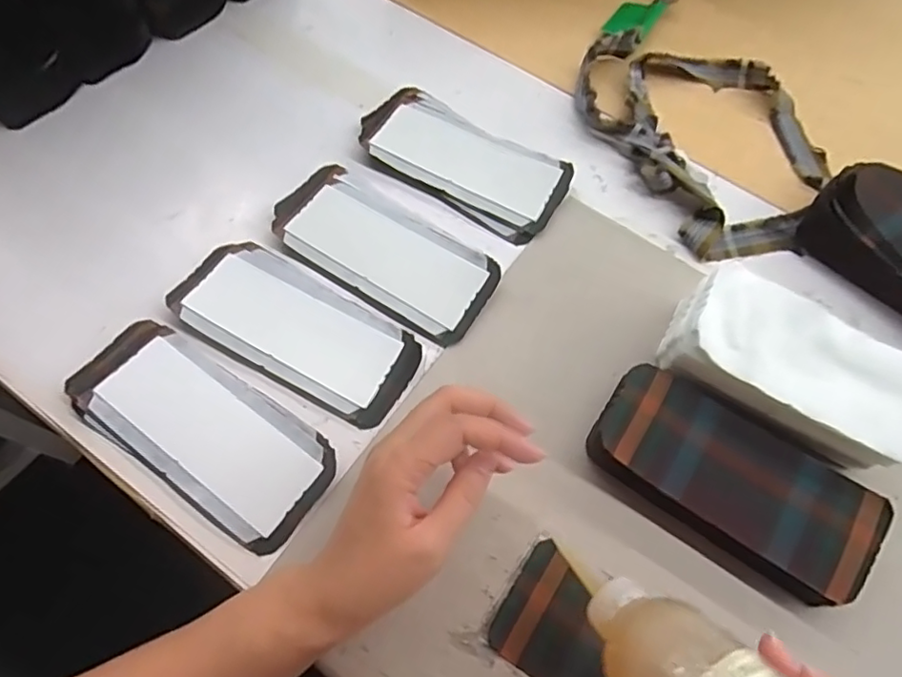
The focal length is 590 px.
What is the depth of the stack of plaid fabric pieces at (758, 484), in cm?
37.0
